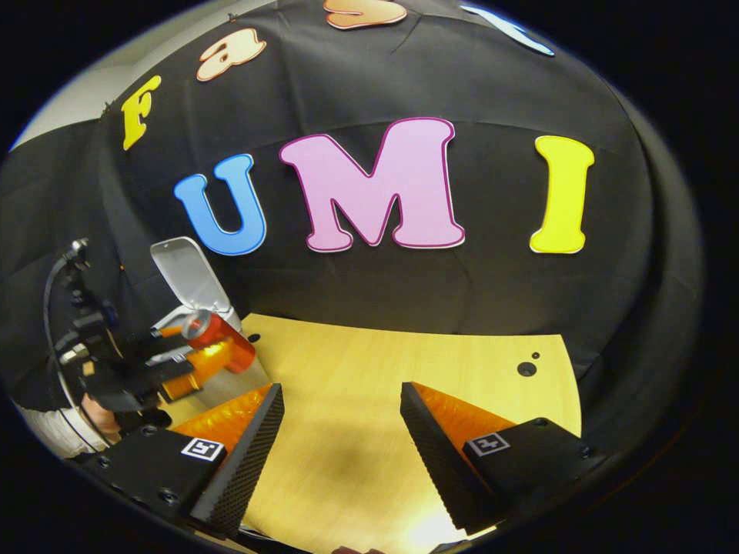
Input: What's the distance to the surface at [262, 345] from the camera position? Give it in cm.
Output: 70.1 cm
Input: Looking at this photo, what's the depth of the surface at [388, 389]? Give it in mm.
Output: 527 mm
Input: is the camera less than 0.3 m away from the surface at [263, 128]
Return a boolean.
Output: false
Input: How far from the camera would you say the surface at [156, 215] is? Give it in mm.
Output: 661 mm
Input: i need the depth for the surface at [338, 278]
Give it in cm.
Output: 63.4 cm
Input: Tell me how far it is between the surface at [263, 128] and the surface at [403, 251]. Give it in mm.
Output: 462 mm
